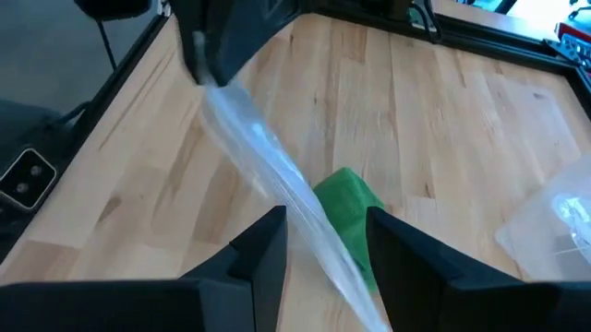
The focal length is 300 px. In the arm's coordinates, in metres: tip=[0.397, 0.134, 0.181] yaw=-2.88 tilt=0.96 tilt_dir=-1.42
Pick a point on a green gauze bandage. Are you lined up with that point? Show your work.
Green gauze bandage: at (343, 193)
Where the gripper would land if it went straight down: (275, 306)
Error right in the picture ≈ 0.058 m
Error up in the picture ≈ 0.098 m
Picture right, in the arm's axes = (cos(yaw), sin(yaw)) = (cos(-2.88), sin(-2.88)) = (-0.966, -0.259)
Picture up, in the arm's axes = (-sin(yaw), cos(yaw)) = (0.259, -0.966)
Move = error right × picture right + error up × picture up = 0.058 × (-0.966, -0.259) + 0.098 × (0.259, -0.966) = (-0.031, -0.110) m
New position = tip + move = (0.397, 0.134) + (-0.031, -0.110) = (0.366, 0.024) m
Distance to move = √((-0.031)² + (-0.110)²) = 0.114 m
Lined up (within 0.02 m)? 0.114 ≥ 0.02, so no
